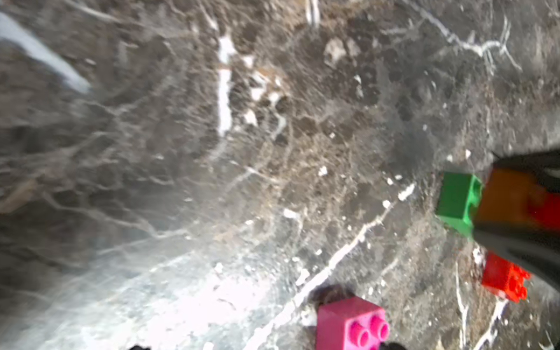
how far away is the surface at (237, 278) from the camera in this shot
approximately 6.4 in

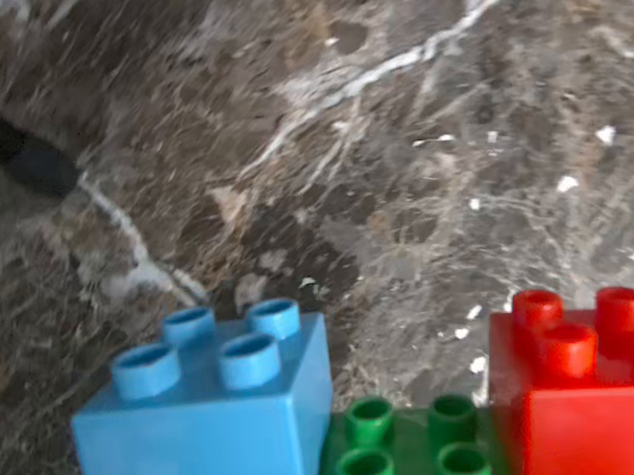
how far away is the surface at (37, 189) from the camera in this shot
approximately 8.4 in

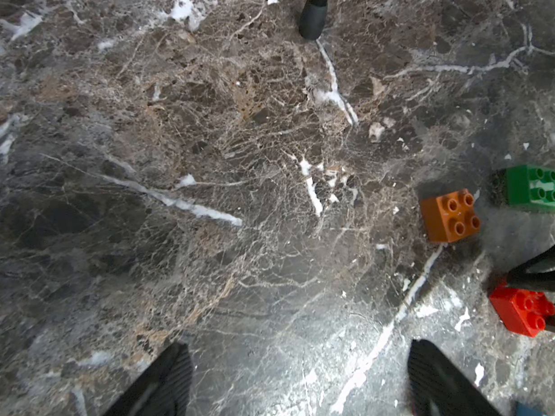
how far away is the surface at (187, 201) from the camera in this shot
approximately 7.5 in

